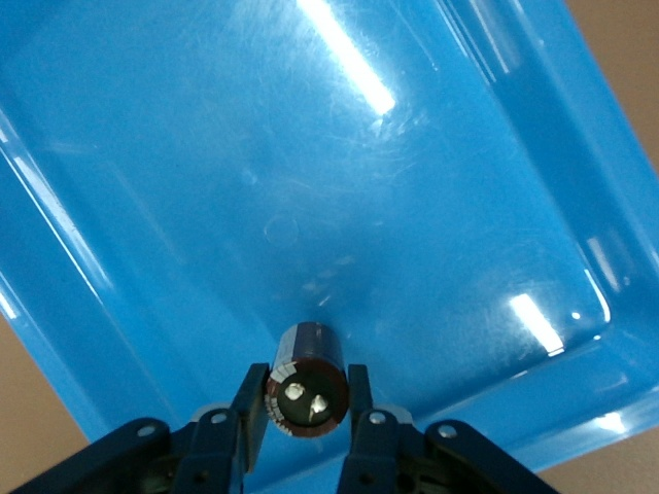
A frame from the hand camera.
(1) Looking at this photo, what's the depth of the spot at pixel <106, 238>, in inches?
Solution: ~8.1 inches.
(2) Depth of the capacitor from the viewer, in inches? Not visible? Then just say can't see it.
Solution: ~5.5 inches.
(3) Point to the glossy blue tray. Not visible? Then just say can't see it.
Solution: <432, 206>
